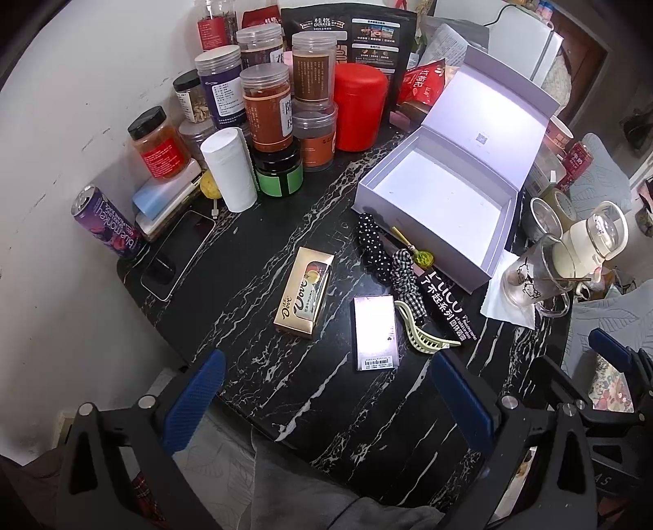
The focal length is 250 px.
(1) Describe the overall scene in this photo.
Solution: A cluttered black marble-patterned tabletop sits against a white wall, with jars and canisters crowded at the back and small cartons, a phone and an open box spread around. Cups and a glass mug stand on the right side. Black gripper arms with blue pads reach in from the bottom of the picture.
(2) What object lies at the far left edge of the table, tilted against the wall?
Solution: A purple drink can
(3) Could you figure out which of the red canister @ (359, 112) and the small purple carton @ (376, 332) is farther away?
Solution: red canister
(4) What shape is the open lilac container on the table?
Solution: It is a rectangular box with a hinged flap lid.
